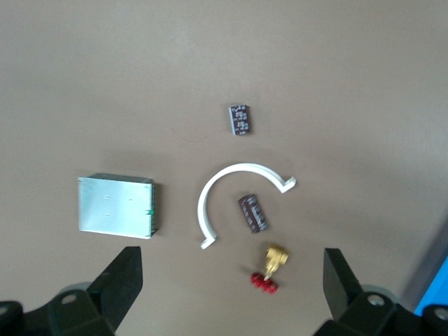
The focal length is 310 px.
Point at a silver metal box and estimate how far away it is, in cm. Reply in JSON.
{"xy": [115, 202], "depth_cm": 52.8}
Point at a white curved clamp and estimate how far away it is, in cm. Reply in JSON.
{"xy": [284, 184], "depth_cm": 51.7}
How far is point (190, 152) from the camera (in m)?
0.541
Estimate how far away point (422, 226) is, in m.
0.519
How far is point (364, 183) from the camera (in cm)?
51.9
